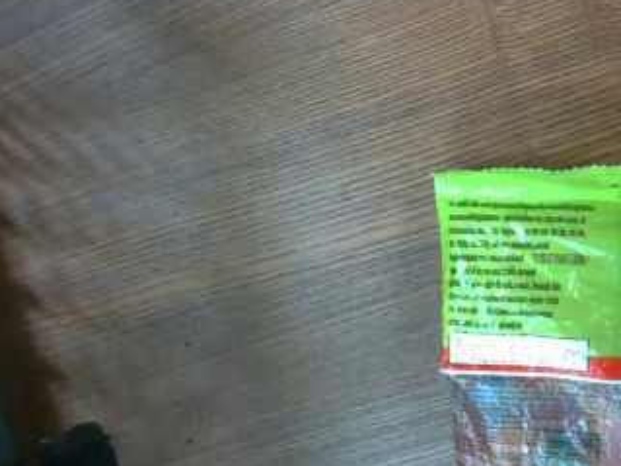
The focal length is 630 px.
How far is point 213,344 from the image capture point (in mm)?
290

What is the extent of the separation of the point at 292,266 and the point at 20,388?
14.8cm

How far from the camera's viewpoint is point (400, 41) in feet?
0.811

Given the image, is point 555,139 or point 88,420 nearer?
point 555,139

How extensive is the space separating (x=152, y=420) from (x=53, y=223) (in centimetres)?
9.8

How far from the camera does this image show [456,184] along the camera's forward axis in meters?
0.225

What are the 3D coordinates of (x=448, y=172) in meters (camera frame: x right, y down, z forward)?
(0.055, -0.024, 0.246)

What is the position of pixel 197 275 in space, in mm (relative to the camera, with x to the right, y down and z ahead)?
(-47, 19, 288)

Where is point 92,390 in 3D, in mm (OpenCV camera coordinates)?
(-97, 72, 312)

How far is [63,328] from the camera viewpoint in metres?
0.313

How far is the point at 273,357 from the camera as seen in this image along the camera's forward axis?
0.281m

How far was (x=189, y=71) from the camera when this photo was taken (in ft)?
0.911

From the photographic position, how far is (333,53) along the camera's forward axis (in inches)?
10.10

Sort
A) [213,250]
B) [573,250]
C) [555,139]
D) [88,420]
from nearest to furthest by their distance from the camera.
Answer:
[573,250] → [555,139] → [213,250] → [88,420]

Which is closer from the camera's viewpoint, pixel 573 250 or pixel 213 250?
pixel 573 250

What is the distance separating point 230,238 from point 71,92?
0.094 meters

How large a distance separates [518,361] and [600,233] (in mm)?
54

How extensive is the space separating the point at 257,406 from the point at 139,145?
12.4cm

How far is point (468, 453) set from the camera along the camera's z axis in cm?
23.1

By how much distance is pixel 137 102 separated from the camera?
28.7 centimetres

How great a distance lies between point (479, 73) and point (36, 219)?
8.13 inches

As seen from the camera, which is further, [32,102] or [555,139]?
[32,102]

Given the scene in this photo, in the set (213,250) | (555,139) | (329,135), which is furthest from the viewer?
(213,250)
